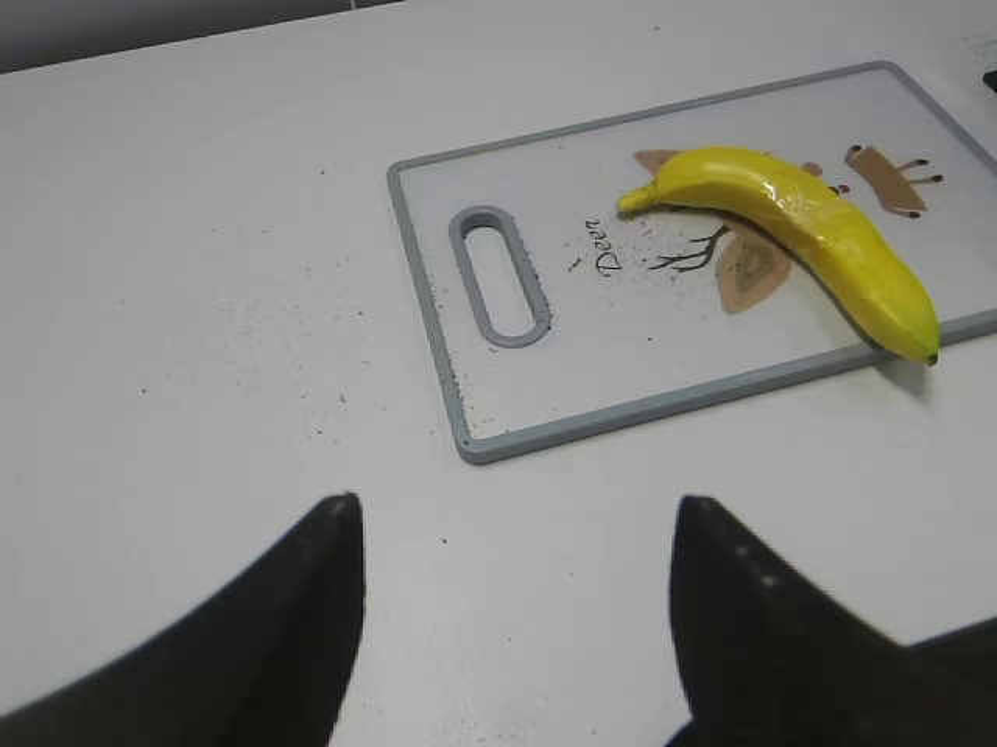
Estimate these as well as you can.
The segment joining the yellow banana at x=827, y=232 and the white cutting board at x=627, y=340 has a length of 11.8 cm.
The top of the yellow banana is 3.8 cm above the table.
